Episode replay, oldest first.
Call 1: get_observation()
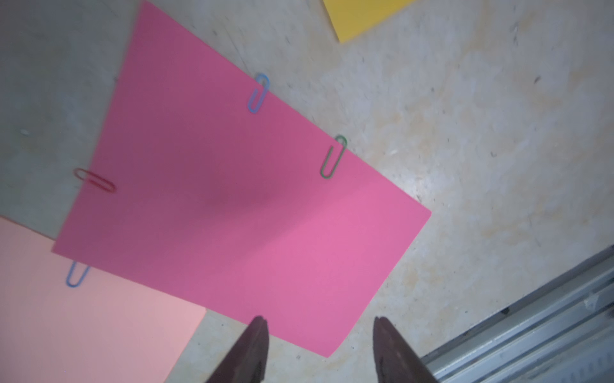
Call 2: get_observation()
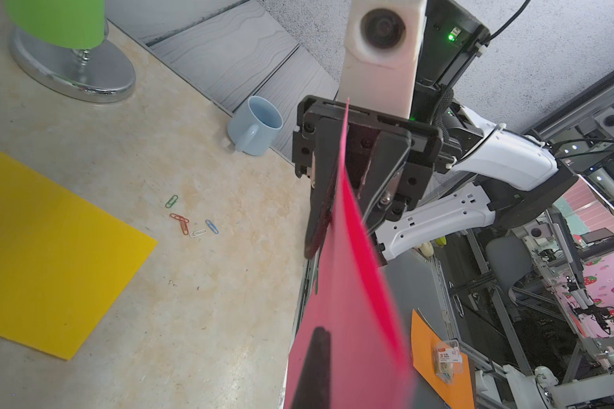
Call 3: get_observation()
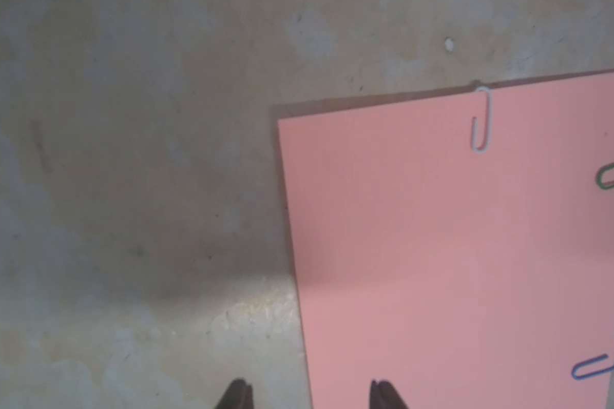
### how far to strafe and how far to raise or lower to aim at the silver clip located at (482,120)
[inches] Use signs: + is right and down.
[2.5, -2.2]

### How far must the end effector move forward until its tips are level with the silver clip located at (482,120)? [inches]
2.2

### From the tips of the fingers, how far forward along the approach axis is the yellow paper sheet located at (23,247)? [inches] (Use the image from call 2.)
6.2

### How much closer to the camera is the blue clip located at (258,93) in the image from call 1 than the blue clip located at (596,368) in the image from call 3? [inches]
1.5

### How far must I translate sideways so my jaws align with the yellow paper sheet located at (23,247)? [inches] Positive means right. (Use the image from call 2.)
-12.3

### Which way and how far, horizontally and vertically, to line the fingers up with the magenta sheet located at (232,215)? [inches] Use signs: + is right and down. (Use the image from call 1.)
[-2.2, -0.7]

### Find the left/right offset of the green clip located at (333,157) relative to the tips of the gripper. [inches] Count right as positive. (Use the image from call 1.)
0.5

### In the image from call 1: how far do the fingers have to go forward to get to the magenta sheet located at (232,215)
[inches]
2.4

